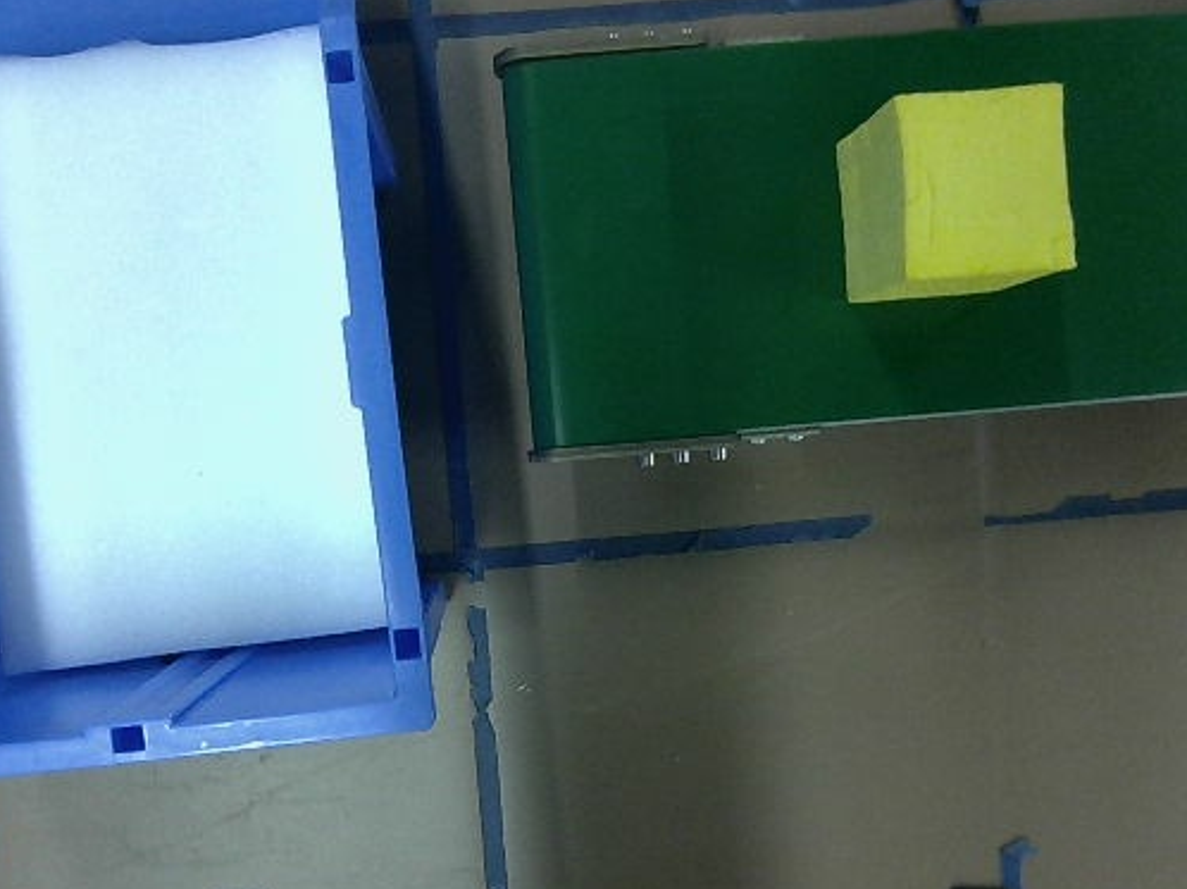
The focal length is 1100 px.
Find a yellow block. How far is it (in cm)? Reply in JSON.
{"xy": [954, 179], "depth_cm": 36.2}
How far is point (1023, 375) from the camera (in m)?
0.43
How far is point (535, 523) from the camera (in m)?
0.50
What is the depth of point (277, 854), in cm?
50.8
